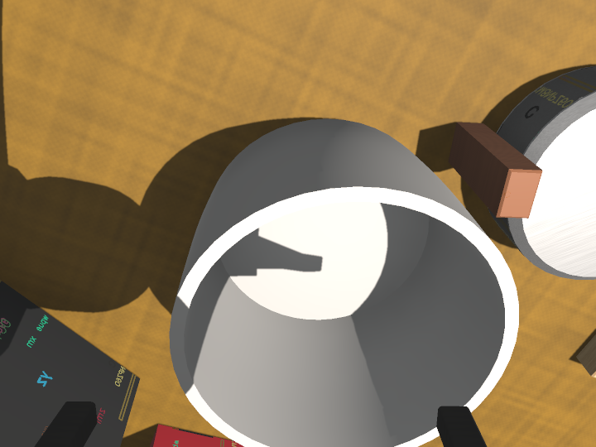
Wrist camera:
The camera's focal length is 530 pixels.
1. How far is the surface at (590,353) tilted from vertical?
0°
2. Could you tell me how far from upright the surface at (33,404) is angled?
0°
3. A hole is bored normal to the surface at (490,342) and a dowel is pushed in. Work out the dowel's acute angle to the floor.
0°
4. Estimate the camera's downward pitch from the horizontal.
63°
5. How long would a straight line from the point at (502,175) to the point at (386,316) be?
3.9 in
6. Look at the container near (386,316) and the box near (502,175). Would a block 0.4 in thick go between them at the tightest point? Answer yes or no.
no
